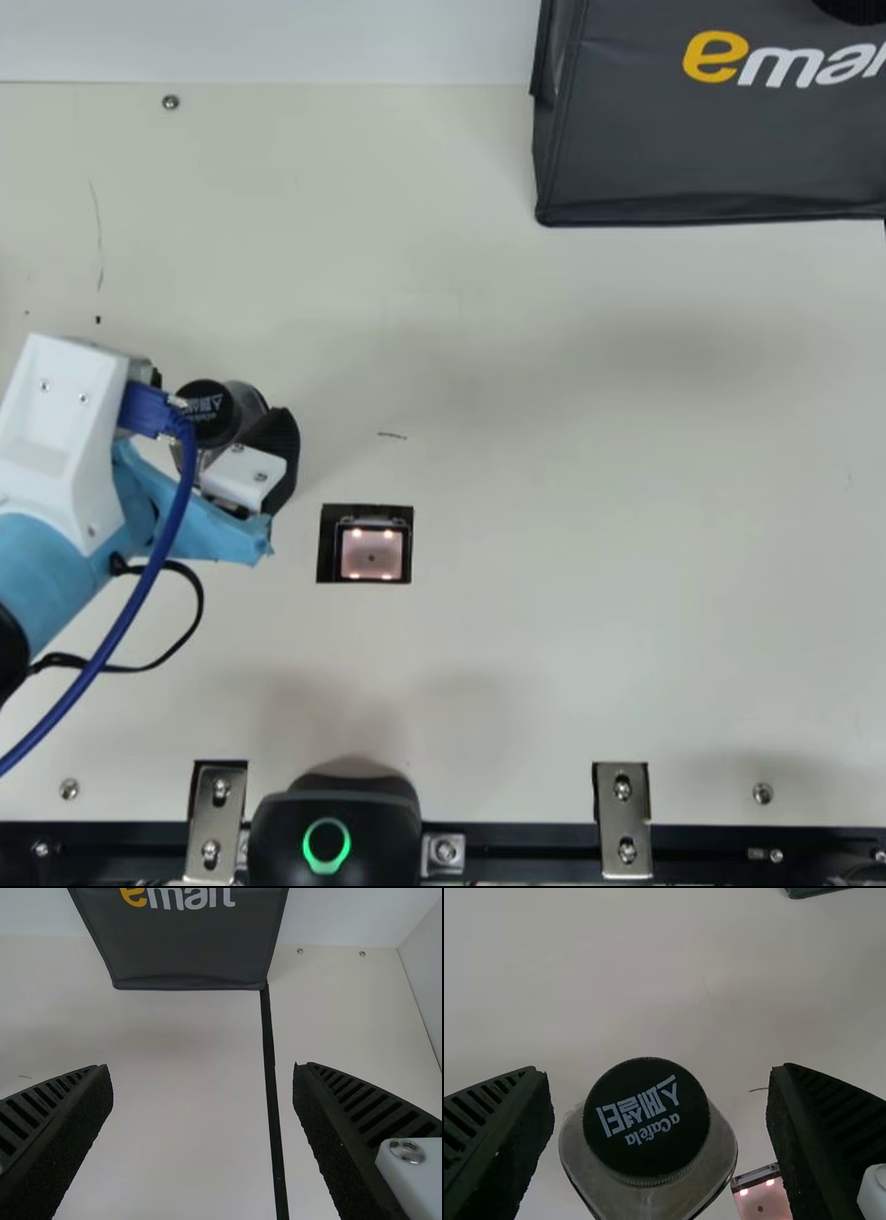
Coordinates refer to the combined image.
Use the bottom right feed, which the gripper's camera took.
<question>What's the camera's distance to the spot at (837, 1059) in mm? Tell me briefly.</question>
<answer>Roughly 306 millimetres from the viewpoint.</answer>
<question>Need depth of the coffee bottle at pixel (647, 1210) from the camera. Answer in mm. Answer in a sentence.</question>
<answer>It's about 129 millimetres away.</answer>
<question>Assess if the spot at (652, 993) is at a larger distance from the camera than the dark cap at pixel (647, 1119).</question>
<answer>yes</answer>
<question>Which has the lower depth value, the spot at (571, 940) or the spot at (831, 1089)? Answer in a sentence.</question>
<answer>Pretty sure it's the spot at (831, 1089).</answer>
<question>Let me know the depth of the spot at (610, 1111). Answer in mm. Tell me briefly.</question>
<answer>Around 116 millimetres.</answer>
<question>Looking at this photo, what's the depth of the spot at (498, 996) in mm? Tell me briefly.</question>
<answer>323 millimetres or so.</answer>
